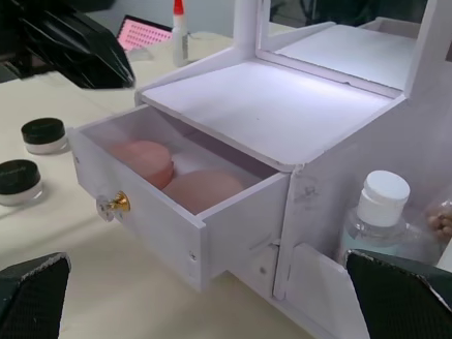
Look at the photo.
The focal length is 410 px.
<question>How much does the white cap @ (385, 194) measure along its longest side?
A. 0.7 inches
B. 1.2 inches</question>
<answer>B. 1.2 inches</answer>
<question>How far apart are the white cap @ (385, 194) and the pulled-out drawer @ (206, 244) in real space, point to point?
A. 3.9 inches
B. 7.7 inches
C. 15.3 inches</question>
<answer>A. 3.9 inches</answer>
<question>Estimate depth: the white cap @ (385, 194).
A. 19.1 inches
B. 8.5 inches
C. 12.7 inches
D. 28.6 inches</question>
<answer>B. 8.5 inches</answer>
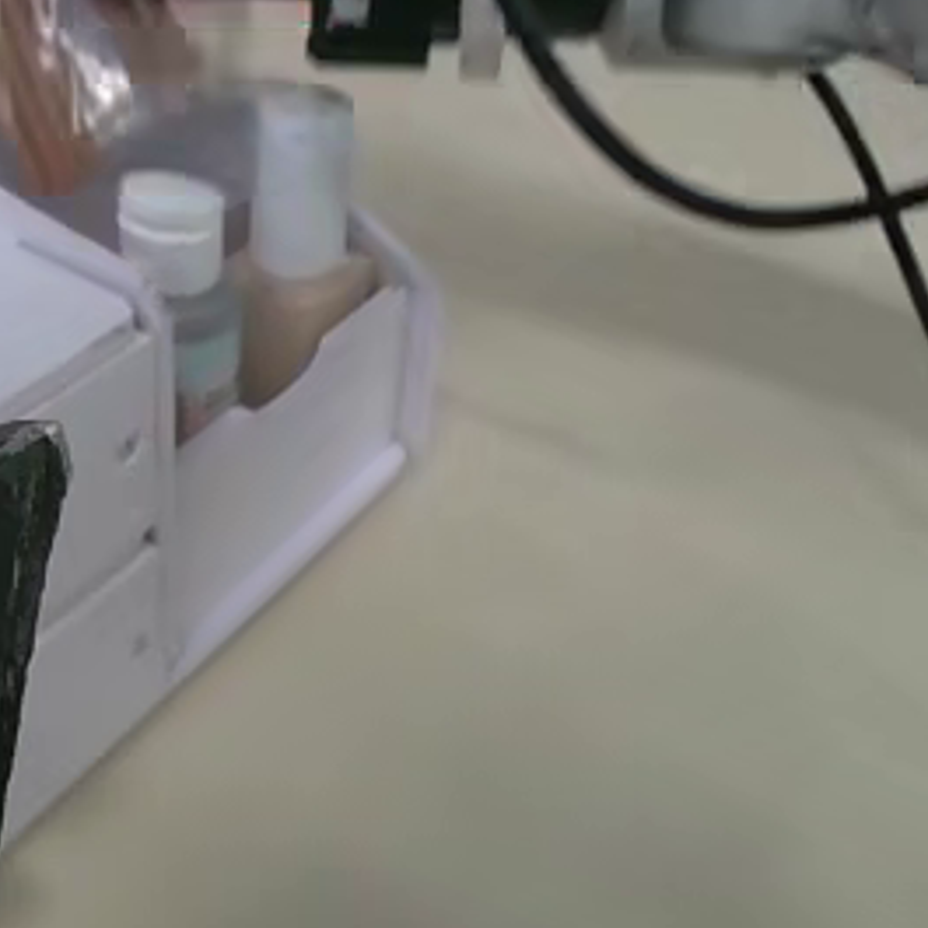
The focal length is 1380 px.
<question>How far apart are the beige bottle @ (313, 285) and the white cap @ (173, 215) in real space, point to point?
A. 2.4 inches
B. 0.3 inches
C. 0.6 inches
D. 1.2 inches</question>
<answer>A. 2.4 inches</answer>
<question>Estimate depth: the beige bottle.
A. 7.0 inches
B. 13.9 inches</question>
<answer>B. 13.9 inches</answer>
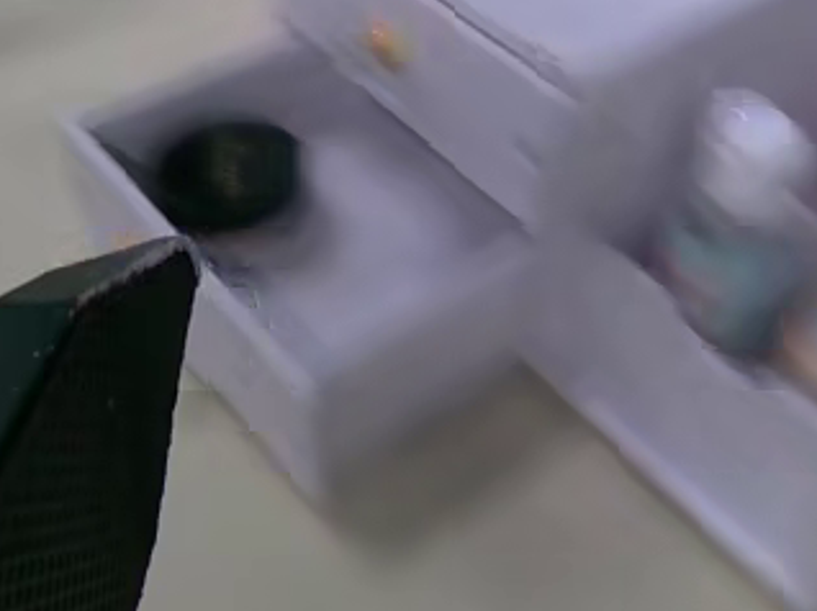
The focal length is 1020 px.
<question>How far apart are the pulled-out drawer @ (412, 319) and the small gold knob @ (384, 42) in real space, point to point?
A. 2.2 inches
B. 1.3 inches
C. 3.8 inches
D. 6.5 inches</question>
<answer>C. 3.8 inches</answer>
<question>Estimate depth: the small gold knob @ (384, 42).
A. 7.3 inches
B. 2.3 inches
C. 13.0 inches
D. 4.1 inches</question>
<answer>C. 13.0 inches</answer>
